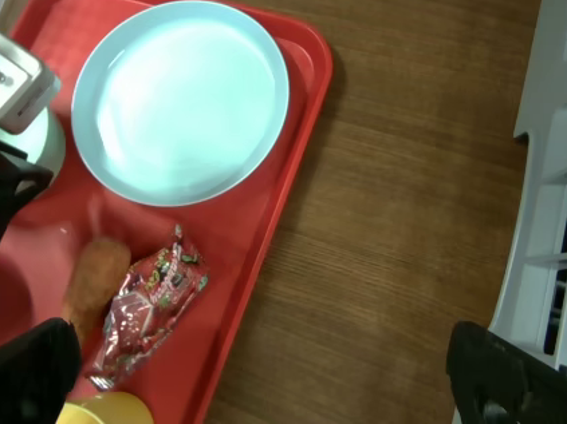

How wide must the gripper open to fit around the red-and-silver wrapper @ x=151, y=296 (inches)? Approximately 2.0 inches
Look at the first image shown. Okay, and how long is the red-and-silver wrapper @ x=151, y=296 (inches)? Approximately 4.8 inches
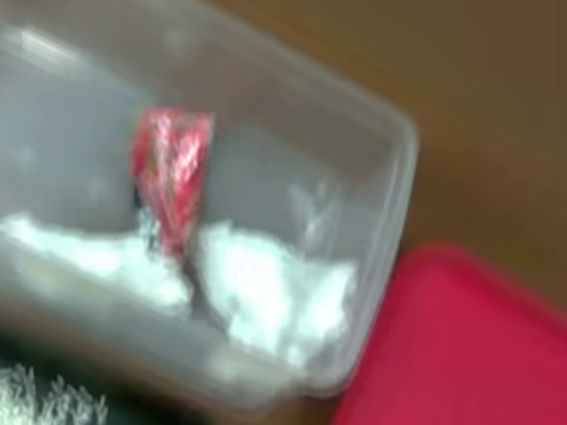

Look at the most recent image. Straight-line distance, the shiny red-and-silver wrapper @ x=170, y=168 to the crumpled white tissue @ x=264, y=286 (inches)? Approximately 4.3 inches
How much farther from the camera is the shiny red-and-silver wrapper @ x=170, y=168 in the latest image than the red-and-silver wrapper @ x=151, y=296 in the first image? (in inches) 4.2 inches
